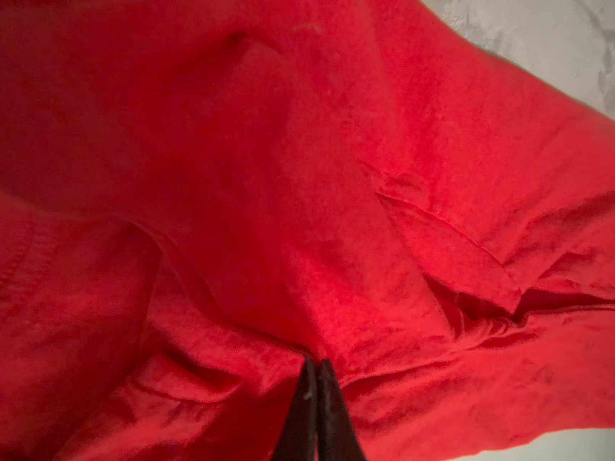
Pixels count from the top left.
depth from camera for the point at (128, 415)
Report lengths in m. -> Approximately 0.112 m
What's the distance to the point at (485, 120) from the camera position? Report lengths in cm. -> Approximately 13.6 cm
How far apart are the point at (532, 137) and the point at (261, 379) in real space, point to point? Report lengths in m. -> Approximately 0.200 m
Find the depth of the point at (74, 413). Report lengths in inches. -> Approximately 4.4 in
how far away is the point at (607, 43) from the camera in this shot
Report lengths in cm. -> Approximately 16.2 cm
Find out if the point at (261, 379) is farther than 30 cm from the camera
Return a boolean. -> False
